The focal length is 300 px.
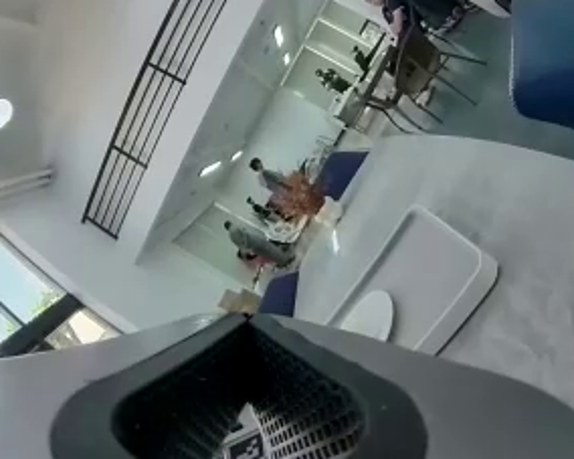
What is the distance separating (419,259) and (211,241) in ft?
19.102

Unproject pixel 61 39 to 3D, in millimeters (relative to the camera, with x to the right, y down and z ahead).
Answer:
(-3474, -2819, 3339)

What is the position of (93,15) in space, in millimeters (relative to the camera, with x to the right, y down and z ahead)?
(-2861, -3111, 3265)

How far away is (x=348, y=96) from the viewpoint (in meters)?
5.230

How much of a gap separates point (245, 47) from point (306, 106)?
1.988 metres

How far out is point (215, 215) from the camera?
602.3 centimetres

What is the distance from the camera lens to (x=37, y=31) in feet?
10.477

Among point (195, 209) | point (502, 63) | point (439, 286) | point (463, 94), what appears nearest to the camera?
point (439, 286)

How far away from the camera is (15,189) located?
12.329ft

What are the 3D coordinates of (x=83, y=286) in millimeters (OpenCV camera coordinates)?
(-2806, 907, 3801)

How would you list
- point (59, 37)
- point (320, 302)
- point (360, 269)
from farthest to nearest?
1. point (59, 37)
2. point (320, 302)
3. point (360, 269)

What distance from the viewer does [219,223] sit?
606.7 centimetres

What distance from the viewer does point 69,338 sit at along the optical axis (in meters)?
3.361

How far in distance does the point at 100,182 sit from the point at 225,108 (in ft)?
7.969

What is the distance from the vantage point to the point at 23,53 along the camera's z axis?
3.070 metres

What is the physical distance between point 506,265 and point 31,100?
19.481 ft

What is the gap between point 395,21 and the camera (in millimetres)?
2422

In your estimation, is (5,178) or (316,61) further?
(316,61)

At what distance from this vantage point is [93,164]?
4.290 metres

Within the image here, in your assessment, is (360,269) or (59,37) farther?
(59,37)

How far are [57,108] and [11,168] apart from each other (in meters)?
1.371

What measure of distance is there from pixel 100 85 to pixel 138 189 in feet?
5.722
